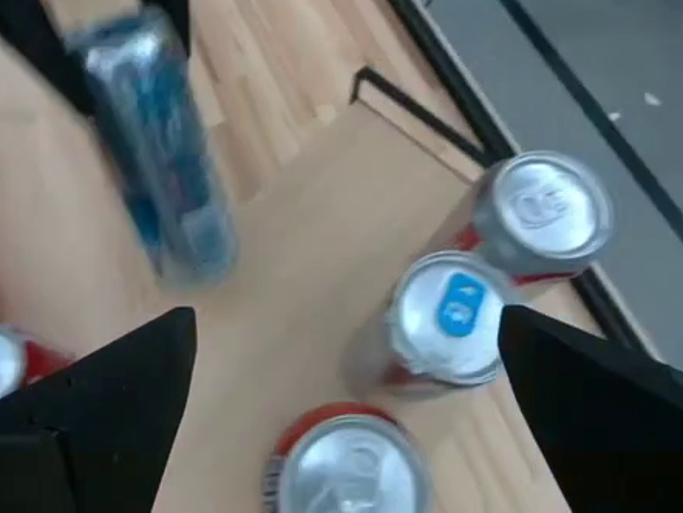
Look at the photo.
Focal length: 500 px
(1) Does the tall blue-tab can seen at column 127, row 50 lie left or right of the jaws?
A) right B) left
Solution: B
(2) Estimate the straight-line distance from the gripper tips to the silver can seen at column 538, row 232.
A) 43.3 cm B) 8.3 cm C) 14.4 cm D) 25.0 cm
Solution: C
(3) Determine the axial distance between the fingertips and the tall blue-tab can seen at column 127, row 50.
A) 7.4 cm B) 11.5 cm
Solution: B
